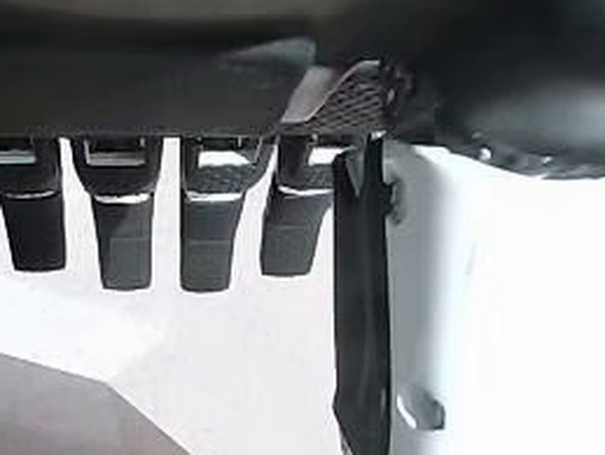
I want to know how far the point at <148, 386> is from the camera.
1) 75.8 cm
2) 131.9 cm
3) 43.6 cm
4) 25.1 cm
1)
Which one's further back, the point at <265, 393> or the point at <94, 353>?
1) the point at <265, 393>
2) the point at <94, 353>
1)
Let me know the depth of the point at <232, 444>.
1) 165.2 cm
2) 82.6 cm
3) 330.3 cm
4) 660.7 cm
2)
